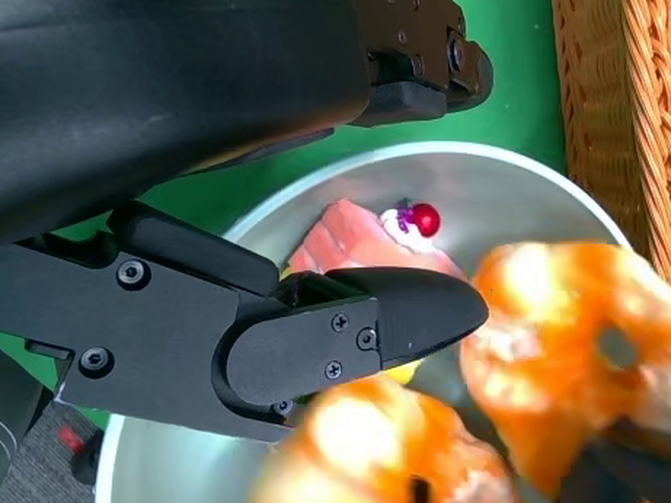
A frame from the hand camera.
Q1. 0.08m: is pixel 408,160 farther than that from the camera? Yes or no?
A1. Yes.

Q2. Tell me if pixel 530,375 is farther away than pixel 597,85. Yes or no?
A2. No.

Q3. From this vantage point, how far off is pixel 290,365, in m?
A3. 0.12m.

